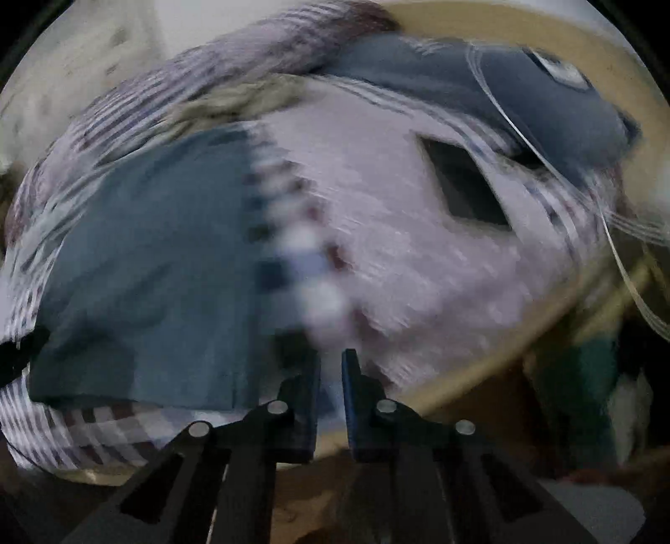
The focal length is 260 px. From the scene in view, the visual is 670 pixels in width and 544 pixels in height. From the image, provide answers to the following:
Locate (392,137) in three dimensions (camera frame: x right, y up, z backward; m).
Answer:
(0.077, 0.189, -0.270)

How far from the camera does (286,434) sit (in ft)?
0.228

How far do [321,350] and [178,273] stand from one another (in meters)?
0.119

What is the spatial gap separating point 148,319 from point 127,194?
8.39 inches

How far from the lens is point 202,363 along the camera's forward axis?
5.41 inches

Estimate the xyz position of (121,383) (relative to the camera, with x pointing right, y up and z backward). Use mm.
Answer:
(-149, -66, -129)

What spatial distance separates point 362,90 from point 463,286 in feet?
2.027

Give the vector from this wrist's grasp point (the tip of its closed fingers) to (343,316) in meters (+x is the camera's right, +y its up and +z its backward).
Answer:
(0.007, 0.021, -0.028)

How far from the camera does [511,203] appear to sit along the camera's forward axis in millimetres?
209

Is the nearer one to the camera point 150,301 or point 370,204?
point 150,301

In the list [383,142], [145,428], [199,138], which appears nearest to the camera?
[145,428]

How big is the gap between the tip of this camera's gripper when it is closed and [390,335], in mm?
45

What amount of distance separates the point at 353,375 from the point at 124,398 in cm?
16.4

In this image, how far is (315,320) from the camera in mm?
155

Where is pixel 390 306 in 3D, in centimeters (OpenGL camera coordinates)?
(3.8, -1.0, -16.1)

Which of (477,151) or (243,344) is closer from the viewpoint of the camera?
(243,344)

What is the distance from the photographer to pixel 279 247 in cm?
17.8

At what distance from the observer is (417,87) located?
0.409m

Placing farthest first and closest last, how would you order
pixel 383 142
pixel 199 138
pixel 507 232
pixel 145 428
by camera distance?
pixel 199 138 → pixel 383 142 → pixel 507 232 → pixel 145 428

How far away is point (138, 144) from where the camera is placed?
37.9 cm

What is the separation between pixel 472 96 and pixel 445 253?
35.9cm

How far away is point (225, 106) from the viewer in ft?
1.352

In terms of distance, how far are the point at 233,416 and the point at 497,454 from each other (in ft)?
0.434

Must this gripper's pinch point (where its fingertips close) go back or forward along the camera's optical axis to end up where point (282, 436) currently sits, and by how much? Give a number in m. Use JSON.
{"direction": "back", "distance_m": 0.060}

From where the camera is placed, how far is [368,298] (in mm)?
162

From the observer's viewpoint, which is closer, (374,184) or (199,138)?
(374,184)

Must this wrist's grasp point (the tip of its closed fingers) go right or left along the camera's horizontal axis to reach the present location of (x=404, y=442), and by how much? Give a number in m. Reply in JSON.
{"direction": "right", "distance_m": 0.020}
